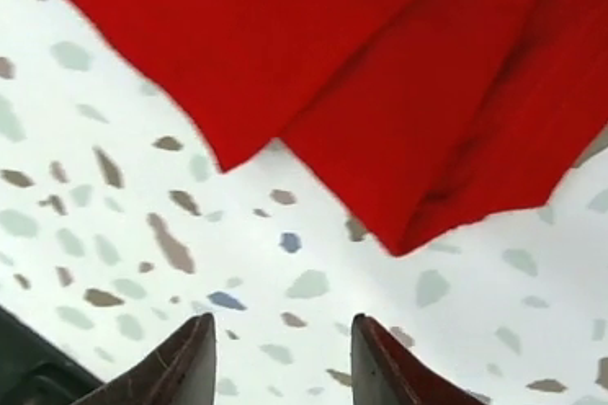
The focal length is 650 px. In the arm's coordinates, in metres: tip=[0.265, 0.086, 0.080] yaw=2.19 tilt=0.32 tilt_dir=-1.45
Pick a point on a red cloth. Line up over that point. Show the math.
Red cloth: at (435, 20)
Going straight down, the gripper lands at: (341, 179)
Offset right in the image ≈ 0.021 m
Offset up in the image ≈ 0.052 m
Image right, in the arm's axes = (cos(yaw), sin(yaw)) = (cos(2.19), sin(2.19)) = (-0.580, 0.814)
Image up, in the arm's axes = (-sin(yaw), cos(yaw)) = (-0.814, -0.580)
Move = offset right × image right + offset up × image up = 0.021 × (-0.580, 0.814) + 0.052 × (-0.814, -0.580) = (-0.055, -0.013) m
Target = tip + move = (0.265, 0.086) + (-0.055, -0.013) = (0.210, 0.073) m
Distance to move = √((-0.055)² + (-0.013)²) = 0.057 m
Lined up before the move (within 0.02 m)? 0.057 ≥ 0.02, so no
